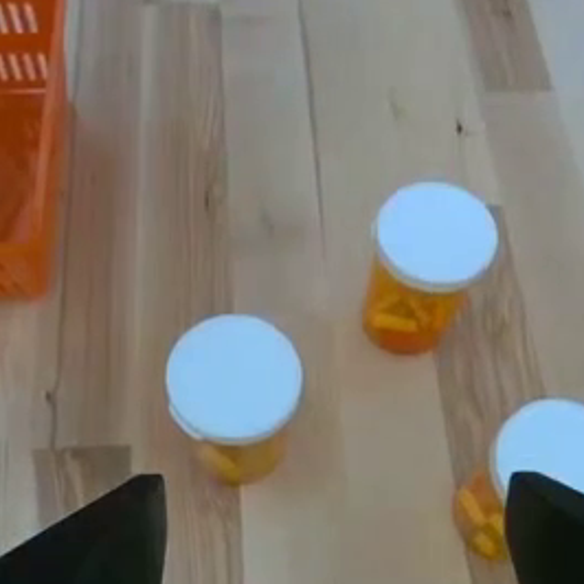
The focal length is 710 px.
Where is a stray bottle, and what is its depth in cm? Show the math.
Location: (438, 231)
Endpoints: (374, 262), (478, 275)
Size in the image = sqrt((478 - 374)^2 + (275 - 262)^2) = 105 px
Physical size: about 3.7 cm
Depth = focal length * physical size / size in the image = 710 * 3.7 / 105 = 25.0 cm
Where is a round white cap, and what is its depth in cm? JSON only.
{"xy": [560, 442], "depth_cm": 22.8}
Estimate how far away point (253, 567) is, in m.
0.274
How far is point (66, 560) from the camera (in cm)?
7.5
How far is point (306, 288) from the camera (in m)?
0.325
